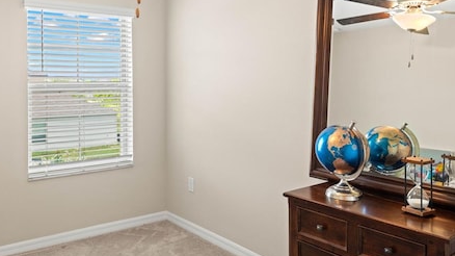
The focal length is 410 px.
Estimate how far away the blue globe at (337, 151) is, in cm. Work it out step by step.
Opposite edges: (351, 123), (351, 180)
Physical size ≈ 29.3 cm
Apparent size = 180 - 123 = 57 px
Distance = focal length * physical size / apparent size = 410 * 29.3 / 57 = 210.8 cm
